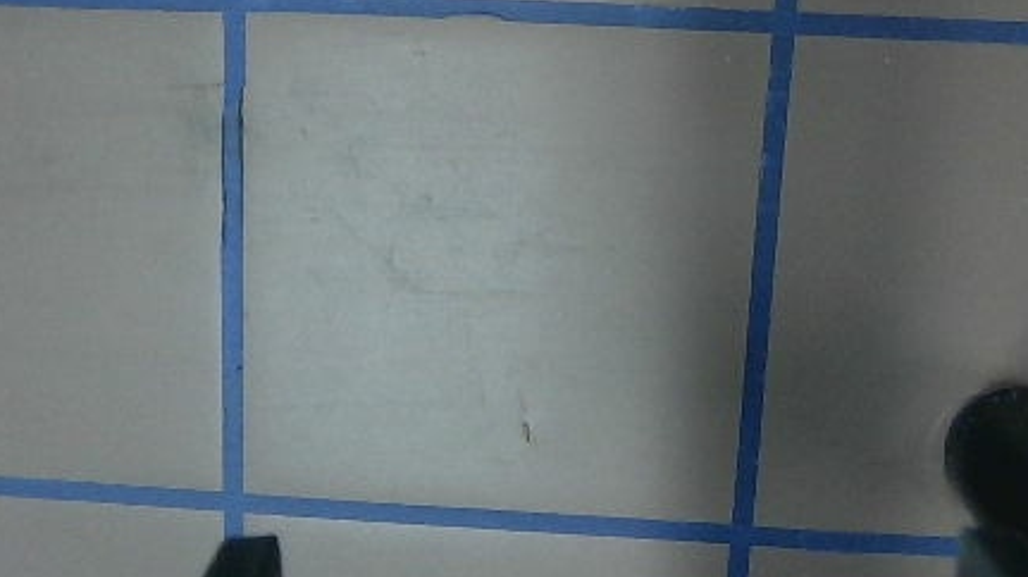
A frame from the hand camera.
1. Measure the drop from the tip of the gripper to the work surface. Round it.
about 33 centimeters
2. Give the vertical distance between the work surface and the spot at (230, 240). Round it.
about 0 centimeters
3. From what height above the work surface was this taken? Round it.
about 48 centimeters
